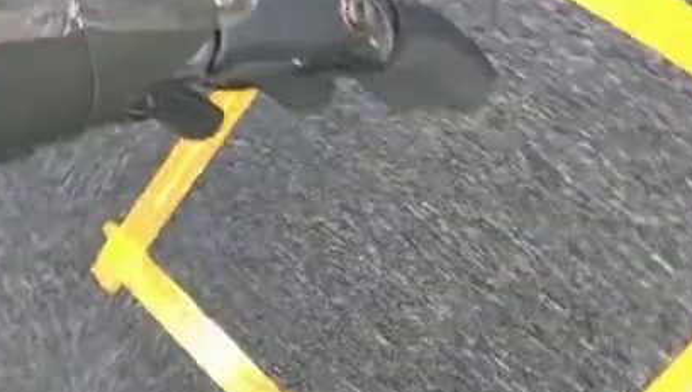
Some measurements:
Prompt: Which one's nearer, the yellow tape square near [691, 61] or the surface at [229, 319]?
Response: yellow tape square near [691, 61]

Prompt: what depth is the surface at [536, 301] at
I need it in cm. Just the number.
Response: 59.3

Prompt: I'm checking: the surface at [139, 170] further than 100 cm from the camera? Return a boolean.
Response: false

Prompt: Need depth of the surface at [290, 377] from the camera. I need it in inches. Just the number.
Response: 25.5

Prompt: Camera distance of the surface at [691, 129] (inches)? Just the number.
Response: 22.8

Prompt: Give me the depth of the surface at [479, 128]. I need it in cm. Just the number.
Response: 63.4

